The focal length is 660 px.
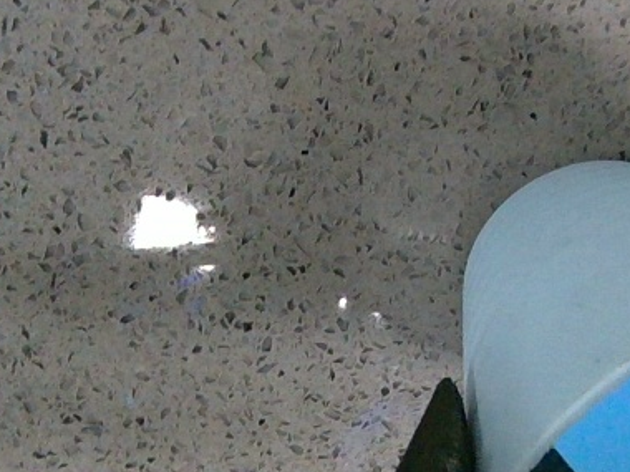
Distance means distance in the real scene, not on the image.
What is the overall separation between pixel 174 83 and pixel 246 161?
2.0 centimetres

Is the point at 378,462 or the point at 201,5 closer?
the point at 201,5

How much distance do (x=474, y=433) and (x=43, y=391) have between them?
0.104m

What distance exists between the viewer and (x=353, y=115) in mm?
141

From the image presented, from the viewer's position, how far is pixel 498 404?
0.078 meters

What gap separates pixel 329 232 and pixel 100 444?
7.0 centimetres

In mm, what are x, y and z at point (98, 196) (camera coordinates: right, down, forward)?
(-43, -8, 141)

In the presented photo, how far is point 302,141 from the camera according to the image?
0.142 metres

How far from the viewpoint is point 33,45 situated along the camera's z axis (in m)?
0.135

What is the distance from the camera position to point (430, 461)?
0.248ft

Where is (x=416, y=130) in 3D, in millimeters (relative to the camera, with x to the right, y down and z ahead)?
(22, -23, 143)

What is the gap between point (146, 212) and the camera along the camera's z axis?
14.2 centimetres

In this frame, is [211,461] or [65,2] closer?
[65,2]

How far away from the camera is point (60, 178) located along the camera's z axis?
0.140 m

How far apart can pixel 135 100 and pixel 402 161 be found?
0.055 metres

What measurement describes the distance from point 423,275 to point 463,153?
0.029 meters

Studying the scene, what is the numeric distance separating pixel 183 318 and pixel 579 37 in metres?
0.106

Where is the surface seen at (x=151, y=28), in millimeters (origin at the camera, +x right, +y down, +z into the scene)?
(-31, -40, 135)

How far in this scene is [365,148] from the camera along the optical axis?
0.468ft

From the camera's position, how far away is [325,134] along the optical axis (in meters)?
0.141
